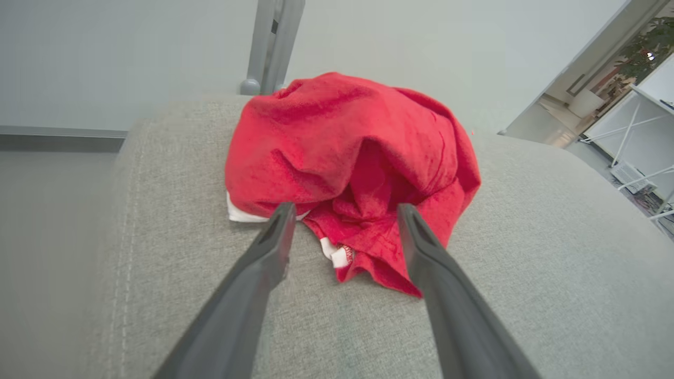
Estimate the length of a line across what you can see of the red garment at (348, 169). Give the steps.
True size ≈ 18.3 cm
Endpoints: (241, 112), (454, 226)
Apparent size = √((454 − 241)² + (226 − 112)²) = 242 px
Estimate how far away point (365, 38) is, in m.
0.545
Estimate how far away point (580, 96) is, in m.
3.206
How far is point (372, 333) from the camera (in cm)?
15.5
